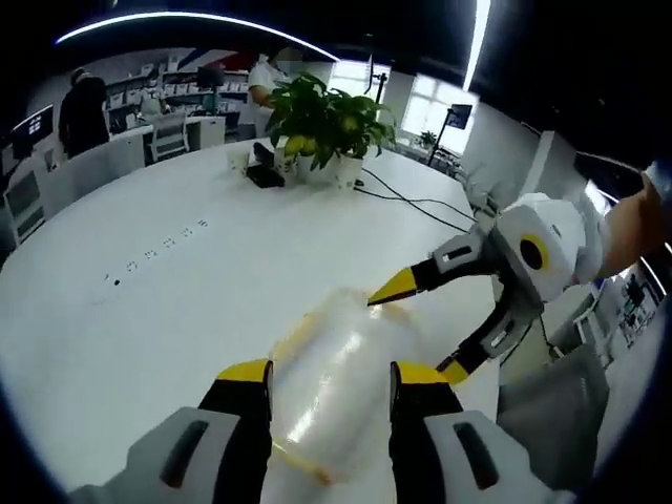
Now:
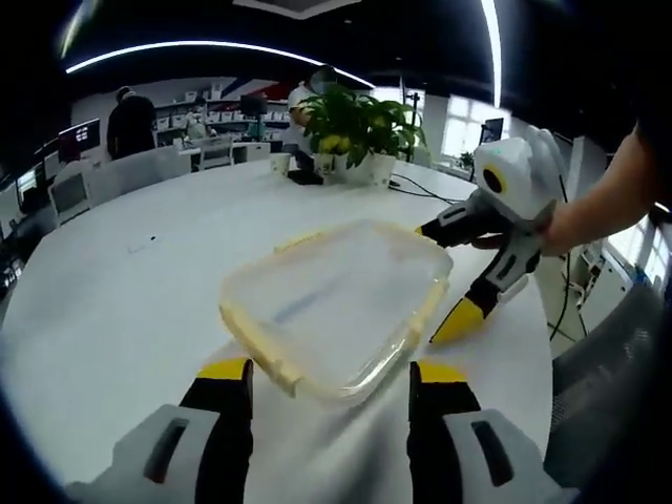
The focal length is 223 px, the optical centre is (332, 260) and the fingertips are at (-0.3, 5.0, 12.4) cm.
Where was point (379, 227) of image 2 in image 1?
[359, 297]
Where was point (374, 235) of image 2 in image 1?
[354, 305]
